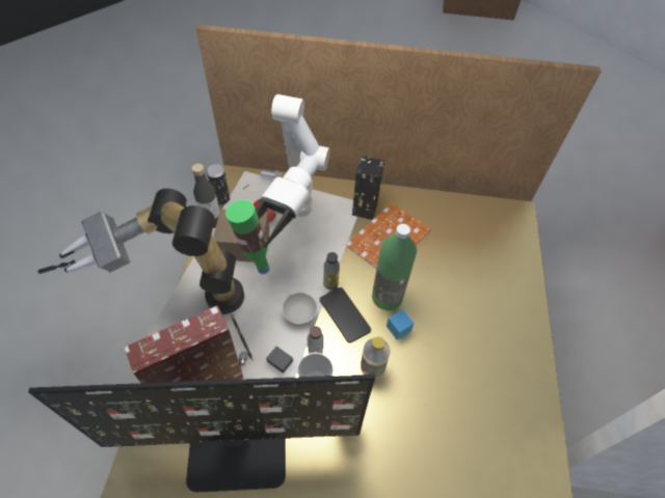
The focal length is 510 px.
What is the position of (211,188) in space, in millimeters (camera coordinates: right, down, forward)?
(-340, -171, 1425)

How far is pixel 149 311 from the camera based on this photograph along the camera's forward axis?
203.6 centimetres

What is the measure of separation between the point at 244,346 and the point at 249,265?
0.838ft

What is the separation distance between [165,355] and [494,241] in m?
1.008

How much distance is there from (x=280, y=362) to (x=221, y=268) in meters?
0.277

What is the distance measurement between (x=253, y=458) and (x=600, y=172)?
7.405ft

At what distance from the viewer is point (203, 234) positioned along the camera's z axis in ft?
3.655

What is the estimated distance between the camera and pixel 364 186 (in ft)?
4.786

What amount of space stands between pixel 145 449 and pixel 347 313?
1.927ft

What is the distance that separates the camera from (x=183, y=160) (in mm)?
2525

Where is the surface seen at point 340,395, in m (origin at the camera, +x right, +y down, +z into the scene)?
(0.014, 0.257, 0.885)

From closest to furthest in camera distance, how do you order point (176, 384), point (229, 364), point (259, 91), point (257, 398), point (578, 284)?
point (176, 384)
point (257, 398)
point (229, 364)
point (259, 91)
point (578, 284)

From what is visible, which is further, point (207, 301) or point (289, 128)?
point (207, 301)

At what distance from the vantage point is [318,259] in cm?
148.1

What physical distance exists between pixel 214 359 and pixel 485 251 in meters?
0.856

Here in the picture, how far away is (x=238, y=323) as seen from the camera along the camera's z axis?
4.446 feet

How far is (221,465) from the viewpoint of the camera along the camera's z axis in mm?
1140

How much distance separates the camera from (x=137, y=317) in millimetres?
2019

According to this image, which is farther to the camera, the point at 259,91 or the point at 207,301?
the point at 259,91

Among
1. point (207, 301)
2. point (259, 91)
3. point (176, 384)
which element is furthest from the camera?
point (259, 91)

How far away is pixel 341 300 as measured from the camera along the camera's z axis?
54.95 inches

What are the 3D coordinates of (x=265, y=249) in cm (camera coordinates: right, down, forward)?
(-15.2, 0.1, 114.6)

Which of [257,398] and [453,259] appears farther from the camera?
[453,259]
